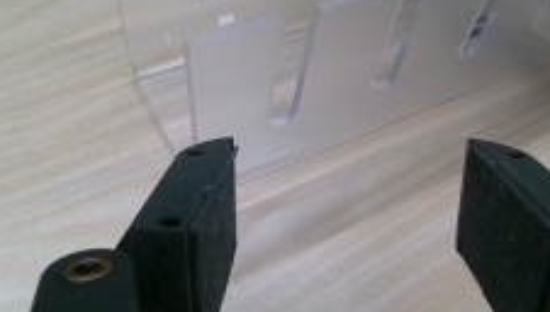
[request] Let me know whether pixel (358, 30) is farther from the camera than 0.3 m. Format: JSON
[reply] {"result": false}
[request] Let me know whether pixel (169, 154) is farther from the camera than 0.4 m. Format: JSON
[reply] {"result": false}
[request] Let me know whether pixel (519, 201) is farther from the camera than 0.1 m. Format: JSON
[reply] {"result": false}
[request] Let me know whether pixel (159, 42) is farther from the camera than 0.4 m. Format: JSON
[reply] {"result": false}
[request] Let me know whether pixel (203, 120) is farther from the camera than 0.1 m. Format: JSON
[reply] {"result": true}
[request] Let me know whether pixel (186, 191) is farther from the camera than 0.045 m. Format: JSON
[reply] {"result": true}
